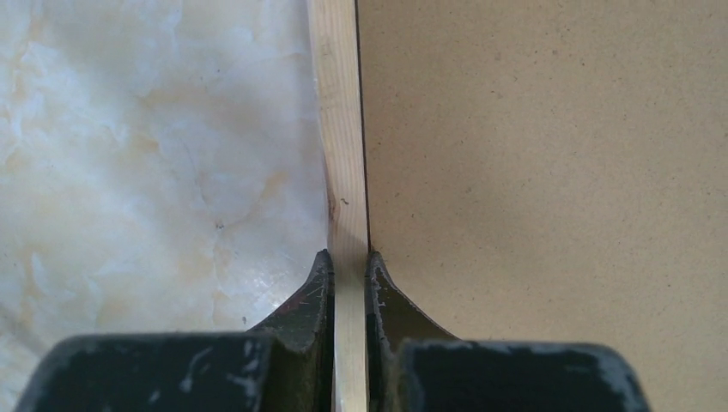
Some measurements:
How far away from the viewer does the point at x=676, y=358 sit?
Roughly 16.9 cm.

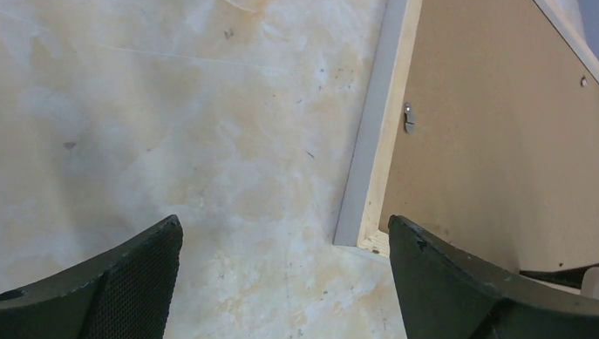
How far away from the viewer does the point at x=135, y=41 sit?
Roughly 17.7 cm.

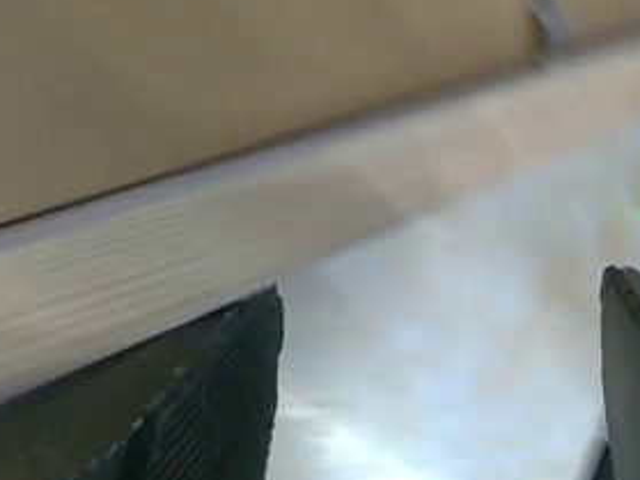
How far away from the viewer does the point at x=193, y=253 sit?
Roughly 13.9 cm.

